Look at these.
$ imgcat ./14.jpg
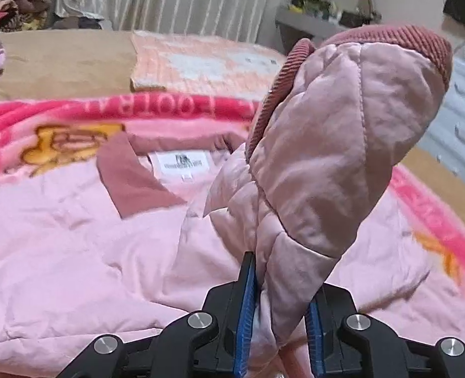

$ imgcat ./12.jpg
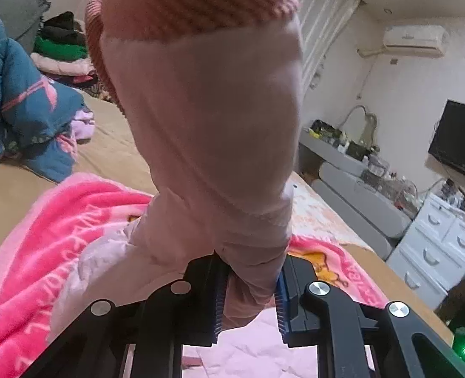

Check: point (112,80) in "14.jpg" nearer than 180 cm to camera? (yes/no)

Yes.

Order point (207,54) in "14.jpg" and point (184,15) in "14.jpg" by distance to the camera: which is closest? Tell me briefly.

It's point (207,54) in "14.jpg".

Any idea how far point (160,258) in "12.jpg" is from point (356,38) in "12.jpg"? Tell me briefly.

My estimate is 350.7 cm.

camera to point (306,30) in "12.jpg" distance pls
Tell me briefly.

Roughly 246.0 cm from the viewpoint.

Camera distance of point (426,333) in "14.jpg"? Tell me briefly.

Close to 24.3 cm.

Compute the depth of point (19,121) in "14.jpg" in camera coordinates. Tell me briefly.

Maybe 44.9 cm.

